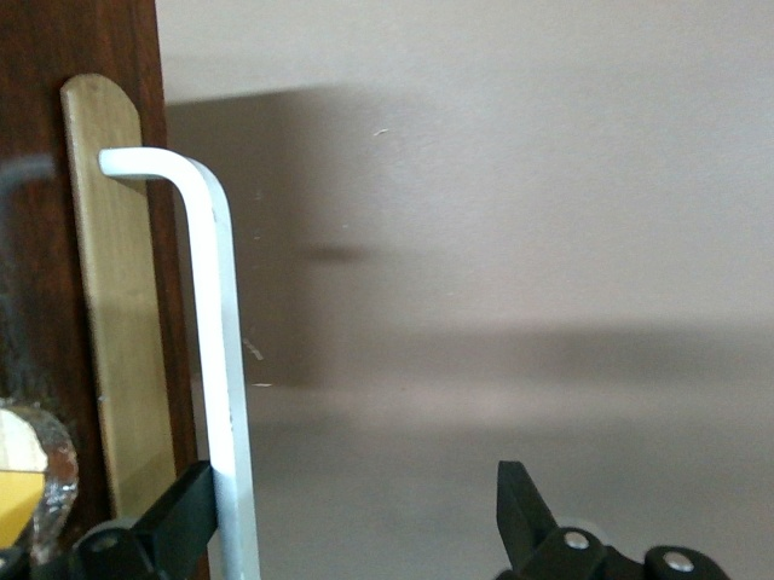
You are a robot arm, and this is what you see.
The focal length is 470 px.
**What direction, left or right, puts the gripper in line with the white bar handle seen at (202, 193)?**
left

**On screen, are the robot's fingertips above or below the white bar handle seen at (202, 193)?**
below

